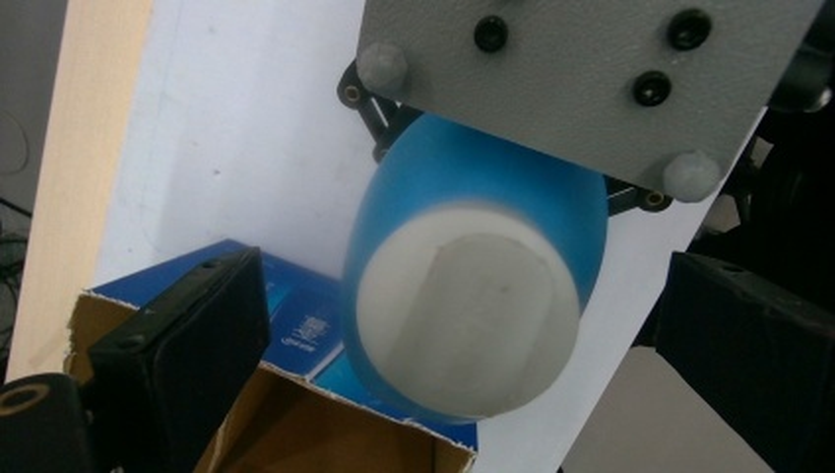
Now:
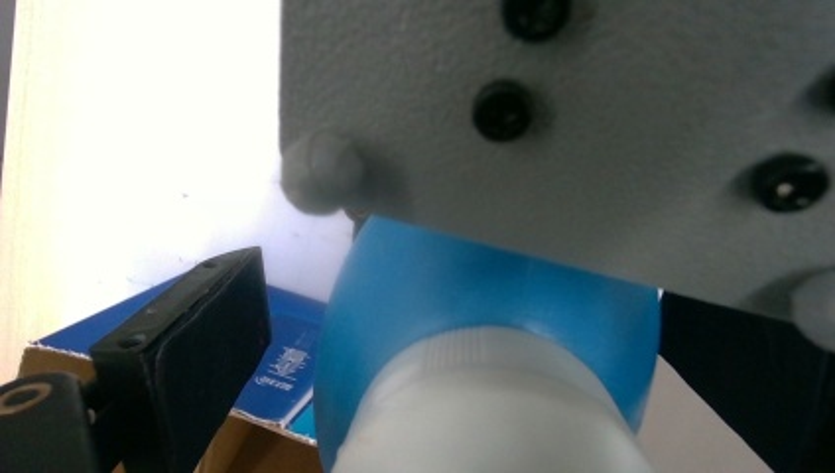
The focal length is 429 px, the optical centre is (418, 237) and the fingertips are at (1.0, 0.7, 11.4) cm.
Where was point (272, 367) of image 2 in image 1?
[296, 331]
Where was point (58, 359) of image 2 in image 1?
[107, 309]
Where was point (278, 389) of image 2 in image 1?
[302, 350]
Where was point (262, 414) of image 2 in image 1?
[289, 368]
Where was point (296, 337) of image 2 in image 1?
[316, 308]
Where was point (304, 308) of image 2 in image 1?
[320, 283]
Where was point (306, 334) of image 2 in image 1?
[324, 306]
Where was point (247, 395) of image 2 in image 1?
[274, 352]
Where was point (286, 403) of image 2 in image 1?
[310, 361]
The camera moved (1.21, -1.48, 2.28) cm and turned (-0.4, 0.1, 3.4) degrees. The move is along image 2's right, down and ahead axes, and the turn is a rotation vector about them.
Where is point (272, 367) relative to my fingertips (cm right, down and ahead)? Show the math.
In image 1: (296, 331)
Lens distortion: small
With the camera's turn undone = (296, 331) rotated by (0.4, -0.1, -3.4) degrees = (301, 335)
Disparity in y = 335 - 367 = -32 px
Pixels from centre = 335 - 237 = 98 px
Depth = (focal length × move down - pixels from centre × move ahead) / disparity = (429 × (-1.48) - 98 × 2.28) / (-32) = (-634.92 - 223.44) / (-32) = -858.36 / (-32) = 26.8 cm
Right of the camera = (x - centre x) × depth / focal length = (272 - 418) × 26.8 / 429 = -9.1 cm
Down from the camera = (y - centre y) × depth / focal length = (367 - 237) × 26.8 / 429 = 8.1 cm
Offset = (right, down, depth) - fingertips = (-9.1, 8.1, 26.8) - (1.0, 0.7, 11.4) = (-10.1, 7.4, 15.4) cm
Between the fingers? no
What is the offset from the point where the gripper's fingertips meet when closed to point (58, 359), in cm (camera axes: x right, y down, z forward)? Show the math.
In image 1: (107, 309)
Lens distortion: small
With the camera's turn undone = (107, 309) rotated by (0.4, -0.1, -3.4) degrees = (111, 324)
Disparity in x = 111 - 58 = 53 px
Pixels from centre = 111 - 418 = -307 px
Depth = (focal length × move right - pixels from centre × move ahead) / disparity = (429 × 1.21 - (-307) × 2.28) / 53 = (519.09 - (-699.96)) / 53 = 1219.05 / 53 = 23.0 cm
Right of the camera ≈ -19.5 cm
Down from the camera ≈ 6.6 cm
Offset = (right, down, depth) - fingertips = (-19.5, 6.6, 23.0) - (1.0, 0.7, 11.4) = (-20.5, 5.9, 11.6) cm
Between the fingers? no
